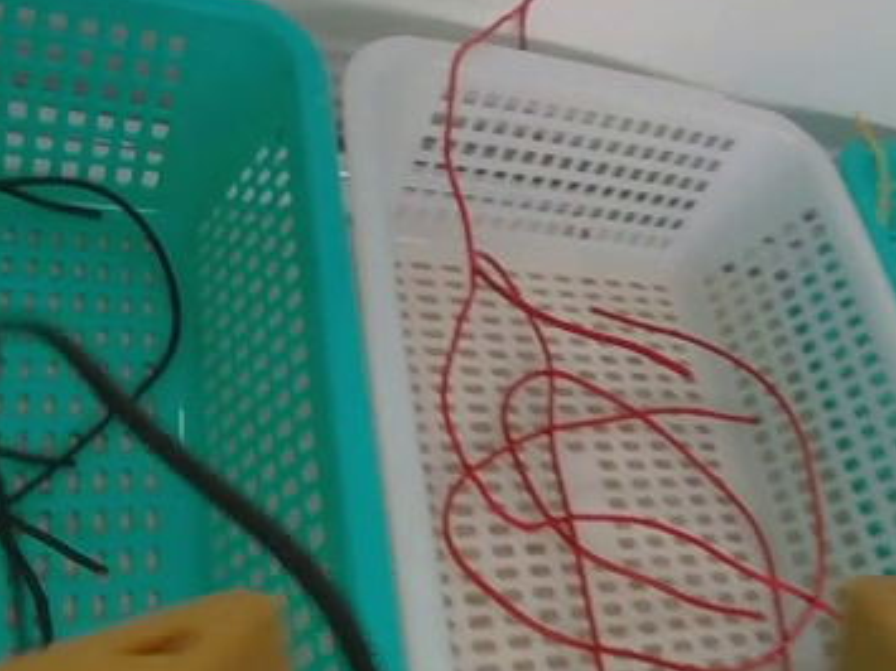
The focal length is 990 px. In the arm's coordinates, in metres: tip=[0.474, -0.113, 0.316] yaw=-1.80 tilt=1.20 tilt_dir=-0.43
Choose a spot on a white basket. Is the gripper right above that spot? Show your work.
White basket: at (667, 203)
Going straight down, the gripper lands: below the picture
Error right in the picture ≈ 0.190 m
Error up in the picture ≈ 0.330 m
Picture right, in the arm's axes = (cos(yaw), sin(yaw)) = (cos(-1.80), sin(-1.80)) = (-0.227, -0.974)
Picture up, in the arm's axes = (-sin(yaw), cos(yaw)) = (0.974, -0.227)
Move = error right × picture right + error up × picture up = 0.190 × (-0.227, -0.974) + 0.330 × (0.974, -0.227) = (0.278, -0.260) m
New position = tip + move = (0.474, -0.113) + (0.278, -0.260) = (0.752, -0.373) m
Distance to move = √(0.278² + (-0.260)²) = 0.381 m
Lined up (within 0.02 m)? 0.381 ≥ 0.02, so no
